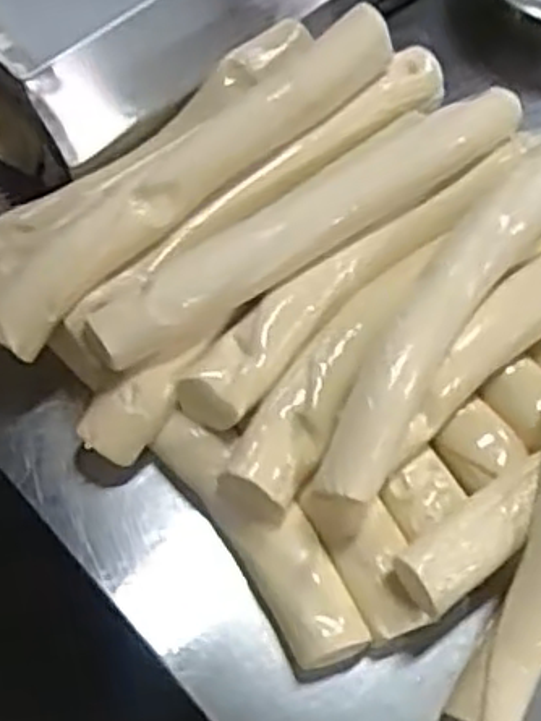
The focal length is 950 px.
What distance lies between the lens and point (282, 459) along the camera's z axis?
62.5 centimetres

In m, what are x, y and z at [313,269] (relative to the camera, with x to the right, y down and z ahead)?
(0.029, -0.061, 0.686)

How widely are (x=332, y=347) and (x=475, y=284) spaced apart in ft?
0.345

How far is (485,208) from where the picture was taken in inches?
27.55

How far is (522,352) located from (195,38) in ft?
1.165

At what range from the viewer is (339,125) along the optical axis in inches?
29.18

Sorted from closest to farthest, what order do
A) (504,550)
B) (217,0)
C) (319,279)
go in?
(504,550) < (319,279) < (217,0)

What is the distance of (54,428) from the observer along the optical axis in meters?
0.687

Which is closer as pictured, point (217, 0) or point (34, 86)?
point (34, 86)

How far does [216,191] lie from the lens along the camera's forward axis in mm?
708

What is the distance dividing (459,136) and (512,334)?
0.488 feet

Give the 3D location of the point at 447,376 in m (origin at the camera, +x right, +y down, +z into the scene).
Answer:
(0.122, 0.013, 0.671)

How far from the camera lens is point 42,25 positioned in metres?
0.801

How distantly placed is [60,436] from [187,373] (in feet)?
0.360

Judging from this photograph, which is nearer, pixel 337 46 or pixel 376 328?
pixel 376 328

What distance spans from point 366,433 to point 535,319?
175 mm

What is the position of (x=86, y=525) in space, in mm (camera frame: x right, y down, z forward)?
(-134, 120, 673)

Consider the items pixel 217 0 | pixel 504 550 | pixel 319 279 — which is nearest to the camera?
pixel 504 550

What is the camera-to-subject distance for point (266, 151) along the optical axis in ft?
2.366

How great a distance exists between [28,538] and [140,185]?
434mm

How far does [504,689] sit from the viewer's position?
59.5 centimetres

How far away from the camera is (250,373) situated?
65.1 cm

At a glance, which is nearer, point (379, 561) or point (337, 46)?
point (379, 561)
